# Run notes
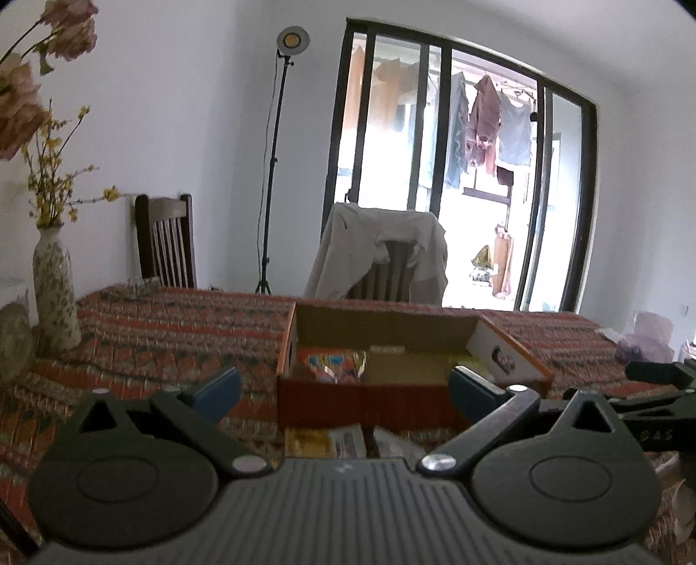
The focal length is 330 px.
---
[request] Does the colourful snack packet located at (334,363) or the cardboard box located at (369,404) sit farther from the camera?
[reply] The colourful snack packet is farther.
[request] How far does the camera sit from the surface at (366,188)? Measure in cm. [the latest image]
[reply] About 216.0cm.
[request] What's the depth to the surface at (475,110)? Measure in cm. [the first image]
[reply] Approximately 255.4cm.
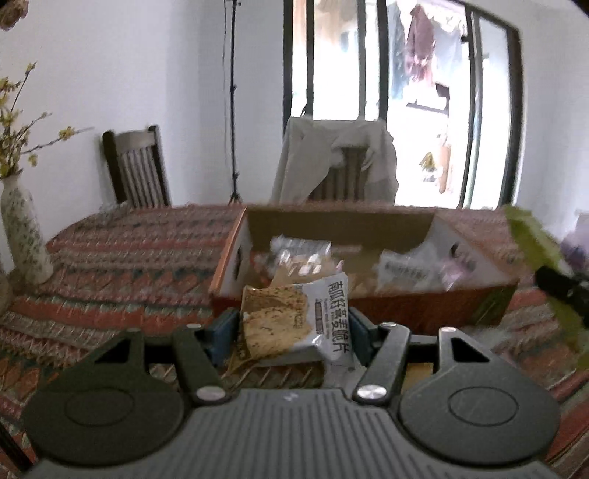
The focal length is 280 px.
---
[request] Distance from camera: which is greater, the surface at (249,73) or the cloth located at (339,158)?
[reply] Farther: the surface at (249,73)
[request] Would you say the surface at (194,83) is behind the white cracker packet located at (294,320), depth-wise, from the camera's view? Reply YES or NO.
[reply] YES
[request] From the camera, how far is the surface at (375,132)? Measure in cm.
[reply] 110.6cm from the camera.
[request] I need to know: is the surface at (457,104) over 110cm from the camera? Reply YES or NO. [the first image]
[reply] YES
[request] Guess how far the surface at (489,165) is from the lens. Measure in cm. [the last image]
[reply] It's about 222.9cm away.
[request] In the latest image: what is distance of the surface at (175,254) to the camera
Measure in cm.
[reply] Somewhere near 43.1cm.
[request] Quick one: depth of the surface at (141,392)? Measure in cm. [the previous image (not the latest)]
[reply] Depth: 32.8cm.
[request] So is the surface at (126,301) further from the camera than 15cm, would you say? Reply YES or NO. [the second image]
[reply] YES
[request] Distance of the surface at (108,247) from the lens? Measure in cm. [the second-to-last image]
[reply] Close to 65.6cm.
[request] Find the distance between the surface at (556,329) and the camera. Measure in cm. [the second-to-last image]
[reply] Approximately 72.2cm.
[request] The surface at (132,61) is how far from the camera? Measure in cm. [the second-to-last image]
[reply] That's 54.3cm.
